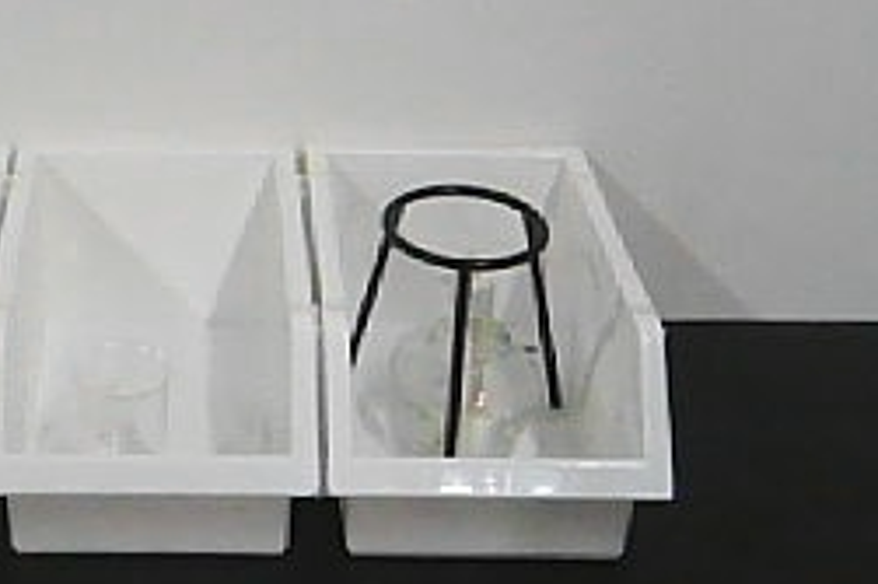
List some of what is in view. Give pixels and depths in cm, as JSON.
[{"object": "black wire tripod stand", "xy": [397, 246], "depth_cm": 95.4}, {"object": "clear glass erlenmeyer flask", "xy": [466, 382], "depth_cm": 87.2}, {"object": "small glass flask", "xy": [120, 410], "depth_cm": 89.7}]
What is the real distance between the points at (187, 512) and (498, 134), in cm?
29.0
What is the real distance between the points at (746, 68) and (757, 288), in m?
0.141
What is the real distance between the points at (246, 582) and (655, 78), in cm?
35.7
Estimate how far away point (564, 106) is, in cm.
94.1
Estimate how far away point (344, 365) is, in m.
0.785
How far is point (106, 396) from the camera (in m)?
0.902
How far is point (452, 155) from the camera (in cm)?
94.7
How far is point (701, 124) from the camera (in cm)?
94.8
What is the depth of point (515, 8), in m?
0.921
